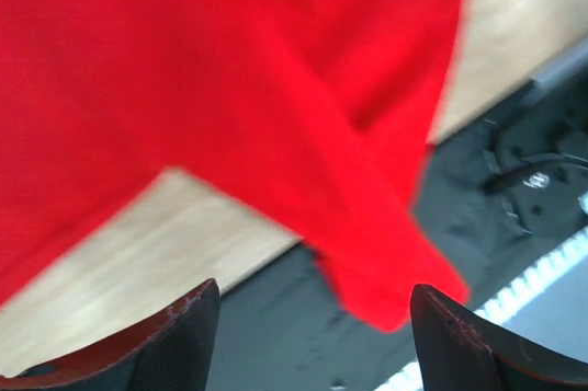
* **the red cloth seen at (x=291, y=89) distance from fingertips:** 8.9 cm
